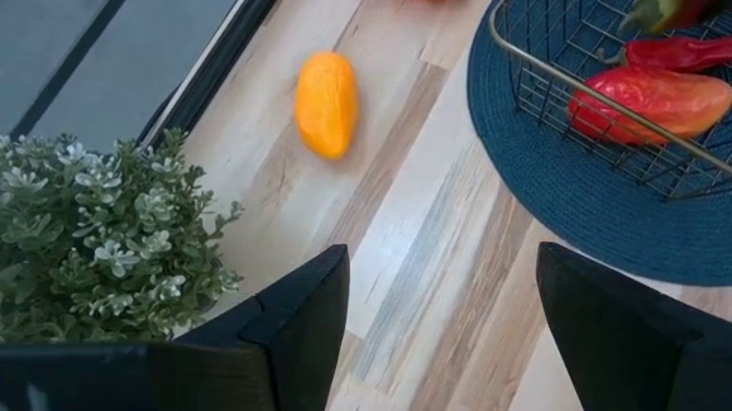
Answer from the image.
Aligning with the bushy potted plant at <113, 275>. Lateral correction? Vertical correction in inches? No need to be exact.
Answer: 7 in left; 3 in down
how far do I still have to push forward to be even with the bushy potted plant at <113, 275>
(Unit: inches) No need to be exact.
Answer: 4 in
